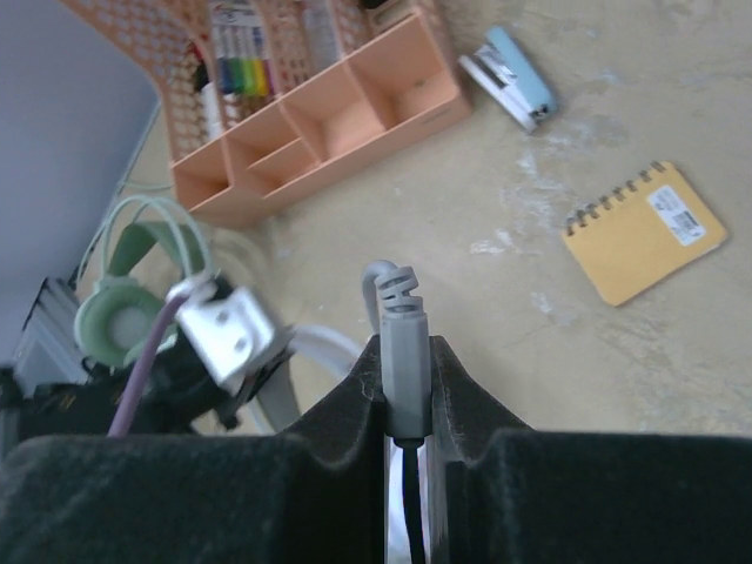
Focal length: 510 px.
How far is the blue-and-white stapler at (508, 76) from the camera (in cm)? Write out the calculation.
True size ≈ 9.5 cm
Edge pixels: (482, 47), (547, 118)
Size in the image = sqrt((547 - 482)^2 + (118 - 47)^2) = 96 px
Depth = focal length * true size / size in the image = 510 * 9.5 / 96 = 50.5 cm
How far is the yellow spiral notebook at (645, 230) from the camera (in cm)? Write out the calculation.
True size ≈ 10.5 cm
Edge pixels: (585, 269), (698, 196)
Size in the image = sqrt((698 - 585)^2 + (269 - 196)^2) = 135 px
Depth = focal length * true size / size in the image = 510 * 10.5 / 135 = 39.7 cm
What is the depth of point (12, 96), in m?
0.64
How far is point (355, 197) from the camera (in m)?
0.56
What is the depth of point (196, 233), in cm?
53.6
